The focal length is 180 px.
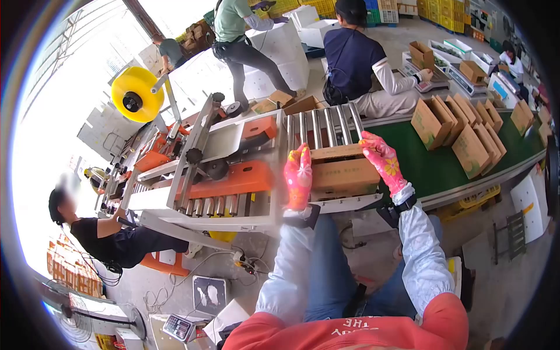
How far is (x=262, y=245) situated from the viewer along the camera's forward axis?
1.102 meters

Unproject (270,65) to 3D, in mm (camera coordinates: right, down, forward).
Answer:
(-134, -926, 1278)

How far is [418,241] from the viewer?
0.311m

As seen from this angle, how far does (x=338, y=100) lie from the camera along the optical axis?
100.2cm

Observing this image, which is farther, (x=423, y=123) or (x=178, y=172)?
(x=423, y=123)

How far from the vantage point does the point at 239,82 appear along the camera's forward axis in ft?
4.779

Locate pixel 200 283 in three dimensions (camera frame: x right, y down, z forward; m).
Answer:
(-0.602, 0.743, 0.980)

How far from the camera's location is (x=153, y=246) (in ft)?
2.935

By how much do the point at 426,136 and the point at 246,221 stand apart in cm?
83.3

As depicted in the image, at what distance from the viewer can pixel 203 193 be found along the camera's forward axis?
67.0 cm

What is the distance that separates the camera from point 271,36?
45.92 inches

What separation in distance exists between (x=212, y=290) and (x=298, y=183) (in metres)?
1.041

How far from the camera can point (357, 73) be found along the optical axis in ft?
2.676

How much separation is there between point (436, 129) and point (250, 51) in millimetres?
1374

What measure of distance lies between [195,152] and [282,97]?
2.900ft

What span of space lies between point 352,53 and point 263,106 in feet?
2.450

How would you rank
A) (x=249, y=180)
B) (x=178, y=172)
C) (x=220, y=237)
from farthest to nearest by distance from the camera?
(x=220, y=237) → (x=249, y=180) → (x=178, y=172)

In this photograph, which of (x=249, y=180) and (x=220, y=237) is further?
(x=220, y=237)

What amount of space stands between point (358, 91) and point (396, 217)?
0.853 meters

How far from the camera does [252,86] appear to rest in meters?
1.734

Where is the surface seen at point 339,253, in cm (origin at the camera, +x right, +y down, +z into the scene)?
(18.4, 26.4, 55.9)

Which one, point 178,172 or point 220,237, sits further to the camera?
point 220,237

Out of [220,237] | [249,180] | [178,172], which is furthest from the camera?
[220,237]
